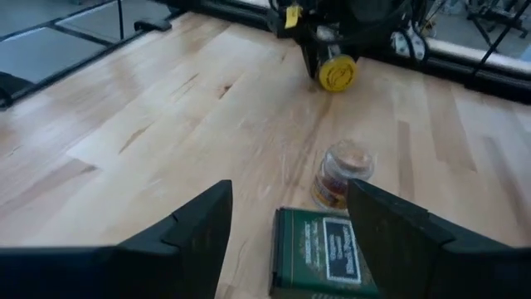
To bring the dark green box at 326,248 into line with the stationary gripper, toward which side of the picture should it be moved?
Left.
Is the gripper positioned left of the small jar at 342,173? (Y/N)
Y.
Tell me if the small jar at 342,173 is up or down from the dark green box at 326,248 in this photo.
Up.
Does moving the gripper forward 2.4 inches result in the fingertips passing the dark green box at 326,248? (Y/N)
Y.
